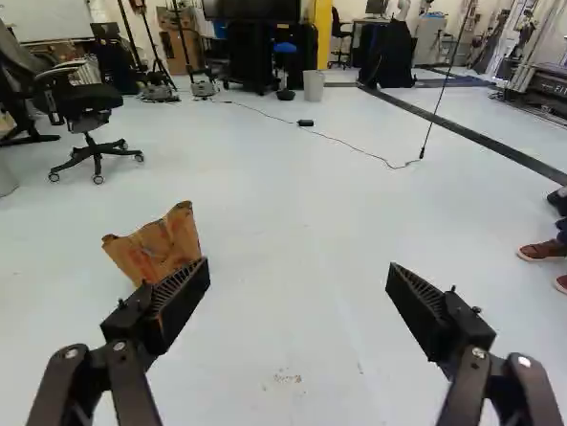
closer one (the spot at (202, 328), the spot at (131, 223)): The spot at (202, 328)
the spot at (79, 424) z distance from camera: 0.09 m
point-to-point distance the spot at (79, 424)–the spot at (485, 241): 1.85 m
